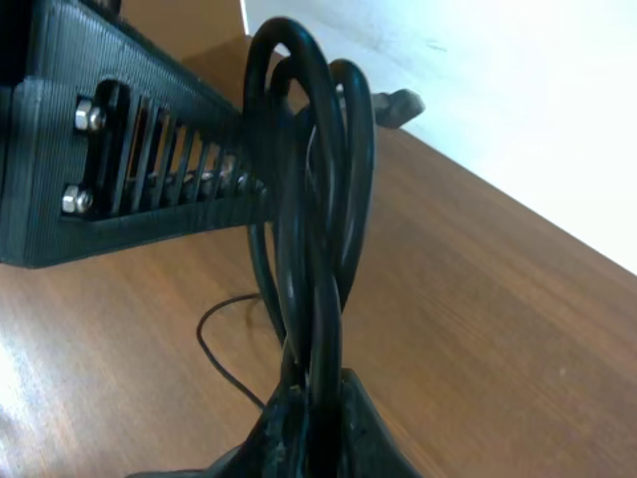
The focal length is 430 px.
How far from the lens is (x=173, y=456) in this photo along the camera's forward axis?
0.46 metres

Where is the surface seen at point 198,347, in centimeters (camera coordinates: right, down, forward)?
(-14.7, 13.3, 53.0)

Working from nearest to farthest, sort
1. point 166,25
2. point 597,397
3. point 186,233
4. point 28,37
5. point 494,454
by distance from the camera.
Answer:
point 28,37 < point 186,233 < point 494,454 < point 597,397 < point 166,25

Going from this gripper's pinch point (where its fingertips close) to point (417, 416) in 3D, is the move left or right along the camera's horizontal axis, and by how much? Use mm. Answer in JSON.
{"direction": "right", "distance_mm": 107}

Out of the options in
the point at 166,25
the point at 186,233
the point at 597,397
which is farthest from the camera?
the point at 166,25

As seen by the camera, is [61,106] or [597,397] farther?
[597,397]

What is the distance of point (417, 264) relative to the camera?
1.954 ft

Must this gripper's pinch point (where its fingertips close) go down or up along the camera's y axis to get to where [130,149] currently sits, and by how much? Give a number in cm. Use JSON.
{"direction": "up", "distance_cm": 5.7}

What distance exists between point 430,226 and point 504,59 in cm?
24.4

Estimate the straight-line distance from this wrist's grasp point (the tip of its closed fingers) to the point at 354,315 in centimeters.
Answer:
46.3

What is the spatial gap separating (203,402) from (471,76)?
21.93 inches

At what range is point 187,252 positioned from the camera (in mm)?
619

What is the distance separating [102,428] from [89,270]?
226 millimetres

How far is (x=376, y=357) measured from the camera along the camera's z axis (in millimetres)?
515

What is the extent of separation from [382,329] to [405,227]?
0.564ft

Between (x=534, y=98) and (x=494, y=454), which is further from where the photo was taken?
(x=534, y=98)

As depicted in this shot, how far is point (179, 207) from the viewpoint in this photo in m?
0.12

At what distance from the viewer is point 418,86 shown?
695mm

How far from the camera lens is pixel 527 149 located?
1.975ft

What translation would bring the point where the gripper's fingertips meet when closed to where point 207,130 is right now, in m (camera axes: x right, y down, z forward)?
(-0.031, -0.063, 0.020)

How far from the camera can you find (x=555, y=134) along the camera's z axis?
55.8cm

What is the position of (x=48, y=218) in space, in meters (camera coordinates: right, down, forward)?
(-0.065, -0.005, 0.105)

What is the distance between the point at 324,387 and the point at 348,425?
15 mm

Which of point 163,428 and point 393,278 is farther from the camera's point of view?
point 393,278

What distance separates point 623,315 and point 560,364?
0.12 m

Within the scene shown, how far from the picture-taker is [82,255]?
0.370 feet

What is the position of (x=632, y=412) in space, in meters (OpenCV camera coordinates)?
(0.348, 0.192, 0.467)
